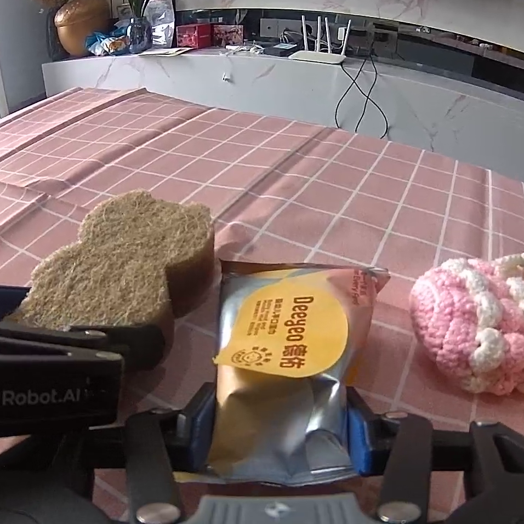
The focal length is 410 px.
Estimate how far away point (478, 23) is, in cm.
112.1
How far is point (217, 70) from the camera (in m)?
1.443
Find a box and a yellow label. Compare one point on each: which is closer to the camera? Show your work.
Box: pixel (197, 33), depth ≈ 154.7 cm
Yellow label: pixel (291, 325), depth ≈ 13.8 cm
Compare the depths: 13.8 < 154.7
Closer: yellow label
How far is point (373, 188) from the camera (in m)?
0.333
